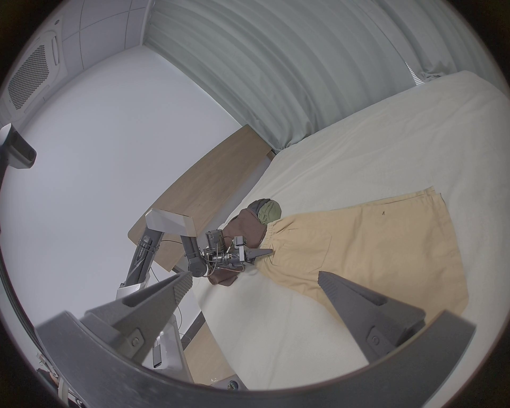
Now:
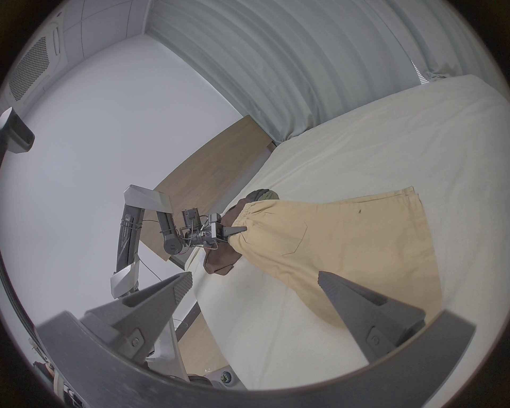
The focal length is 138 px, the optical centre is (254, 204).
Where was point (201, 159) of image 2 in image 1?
[202, 170]
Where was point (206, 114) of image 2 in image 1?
[206, 125]
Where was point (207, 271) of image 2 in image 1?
[211, 282]
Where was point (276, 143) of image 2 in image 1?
[275, 151]
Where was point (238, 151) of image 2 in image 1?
[238, 160]
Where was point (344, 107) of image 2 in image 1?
[341, 113]
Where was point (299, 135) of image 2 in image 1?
[298, 142]
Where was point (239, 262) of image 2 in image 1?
[245, 274]
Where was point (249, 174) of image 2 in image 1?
[250, 183]
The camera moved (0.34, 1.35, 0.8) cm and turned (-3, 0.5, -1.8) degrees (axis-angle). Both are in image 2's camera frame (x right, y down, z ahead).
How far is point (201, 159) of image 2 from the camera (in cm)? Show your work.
Same point in image 1: (202, 170)
Lens distortion: small
Without the rotation = (202, 170) rotated by (3, -0.5, 1.8) degrees = (201, 160)
Parallax in y = 160 − 159 = 1 px, too small to triangulate
Estimated depth ≈ 103.2 cm
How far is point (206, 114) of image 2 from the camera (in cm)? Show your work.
Same point in image 1: (206, 125)
Lens distortion: too large to triangulate
Estimated depth ≈ 115.1 cm
